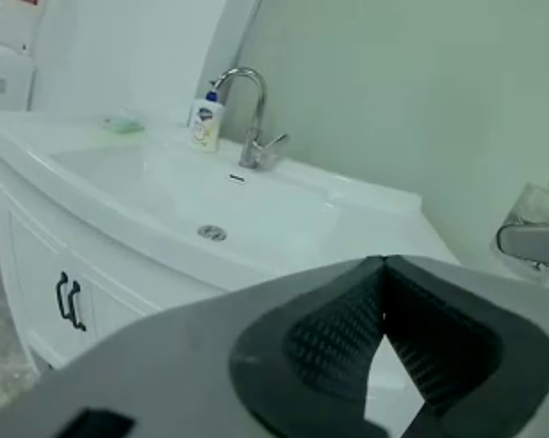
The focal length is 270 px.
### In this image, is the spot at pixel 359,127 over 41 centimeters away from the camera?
Yes

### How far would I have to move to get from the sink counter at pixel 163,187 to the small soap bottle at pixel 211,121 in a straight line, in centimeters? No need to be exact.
23 centimeters

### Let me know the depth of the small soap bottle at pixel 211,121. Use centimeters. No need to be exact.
77 centimeters

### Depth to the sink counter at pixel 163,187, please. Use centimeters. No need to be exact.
80 centimeters

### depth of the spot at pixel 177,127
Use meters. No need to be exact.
0.87 meters

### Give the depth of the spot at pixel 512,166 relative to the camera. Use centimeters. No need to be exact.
71 centimeters

